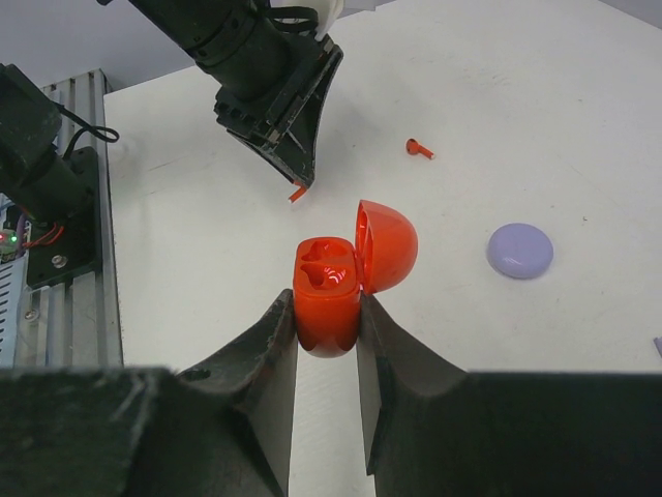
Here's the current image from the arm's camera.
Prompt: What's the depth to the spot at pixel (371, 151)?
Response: 44 centimeters.

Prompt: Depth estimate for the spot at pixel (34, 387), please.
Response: 3 centimeters.

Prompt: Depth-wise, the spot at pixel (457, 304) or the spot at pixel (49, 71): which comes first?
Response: The spot at pixel (457, 304).

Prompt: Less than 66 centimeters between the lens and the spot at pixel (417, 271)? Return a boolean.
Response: True

